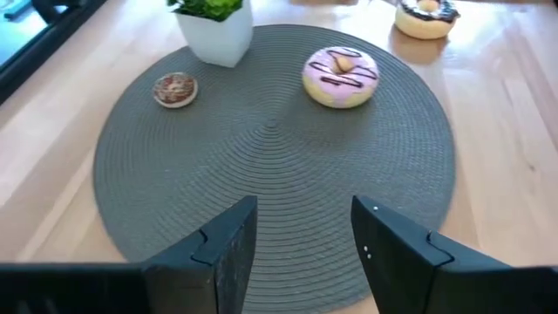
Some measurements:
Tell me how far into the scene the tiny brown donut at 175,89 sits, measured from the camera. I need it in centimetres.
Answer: The tiny brown donut at 175,89 sits about 31.8 centimetres away.
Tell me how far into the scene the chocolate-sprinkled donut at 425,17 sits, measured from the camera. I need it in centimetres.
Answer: The chocolate-sprinkled donut at 425,17 sits about 38.0 centimetres away.
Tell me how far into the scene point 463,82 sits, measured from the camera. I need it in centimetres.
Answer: Point 463,82 sits about 34.5 centimetres away.
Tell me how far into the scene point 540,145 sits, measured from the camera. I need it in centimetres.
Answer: Point 540,145 sits about 28.9 centimetres away.
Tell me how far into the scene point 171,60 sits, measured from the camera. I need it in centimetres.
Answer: Point 171,60 sits about 38.3 centimetres away.
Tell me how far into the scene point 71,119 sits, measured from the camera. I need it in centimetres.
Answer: Point 71,119 sits about 32.7 centimetres away.
